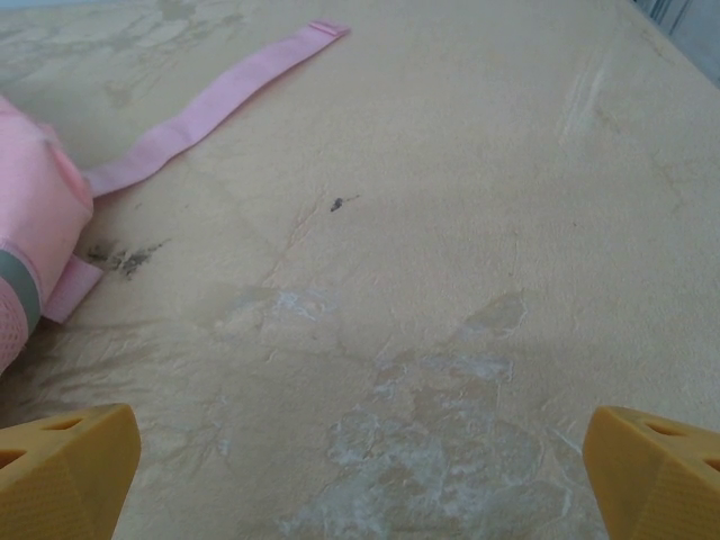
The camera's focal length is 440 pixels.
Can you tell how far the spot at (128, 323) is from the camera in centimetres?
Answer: approximately 17.4 cm
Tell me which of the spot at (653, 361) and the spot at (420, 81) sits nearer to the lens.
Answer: the spot at (653, 361)
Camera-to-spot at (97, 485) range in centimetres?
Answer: approximately 8.2 cm
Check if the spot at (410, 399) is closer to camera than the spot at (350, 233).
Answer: yes
